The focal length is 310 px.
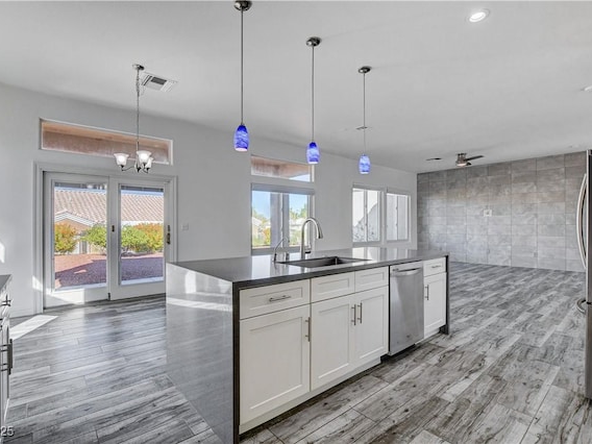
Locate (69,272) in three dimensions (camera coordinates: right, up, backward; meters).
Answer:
(-3.25, -0.72, -4.34)

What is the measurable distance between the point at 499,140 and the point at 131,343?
726 cm

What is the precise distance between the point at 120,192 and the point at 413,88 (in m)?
4.41

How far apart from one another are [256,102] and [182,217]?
225 centimetres

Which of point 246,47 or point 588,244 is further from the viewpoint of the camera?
point 246,47

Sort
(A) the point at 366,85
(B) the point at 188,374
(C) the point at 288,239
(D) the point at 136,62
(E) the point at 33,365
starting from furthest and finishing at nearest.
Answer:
(C) the point at 288,239 → (A) the point at 366,85 → (D) the point at 136,62 → (E) the point at 33,365 → (B) the point at 188,374

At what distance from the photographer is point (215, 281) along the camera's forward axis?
1.74 metres

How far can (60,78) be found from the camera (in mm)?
3544

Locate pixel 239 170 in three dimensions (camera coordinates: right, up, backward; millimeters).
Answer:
(-1086, 983, -5846)

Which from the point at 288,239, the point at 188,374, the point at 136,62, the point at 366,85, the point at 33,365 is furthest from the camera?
the point at 288,239

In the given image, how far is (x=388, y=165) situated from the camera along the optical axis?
9005 mm

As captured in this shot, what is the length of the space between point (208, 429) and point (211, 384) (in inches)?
10.8

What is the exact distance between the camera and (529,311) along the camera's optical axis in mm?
4303

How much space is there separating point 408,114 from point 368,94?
109 centimetres

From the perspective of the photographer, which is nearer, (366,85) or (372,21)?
(372,21)

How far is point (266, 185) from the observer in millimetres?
6307

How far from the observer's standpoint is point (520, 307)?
445cm

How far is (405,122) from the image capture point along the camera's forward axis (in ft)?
17.2

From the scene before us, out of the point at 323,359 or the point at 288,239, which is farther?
the point at 288,239

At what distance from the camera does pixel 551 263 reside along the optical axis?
7.93m

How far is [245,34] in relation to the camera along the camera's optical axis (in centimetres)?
274

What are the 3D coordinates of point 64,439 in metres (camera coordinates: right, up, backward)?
(-1.31, -1.22, -1.71)

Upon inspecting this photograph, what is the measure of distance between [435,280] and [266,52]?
2853 millimetres
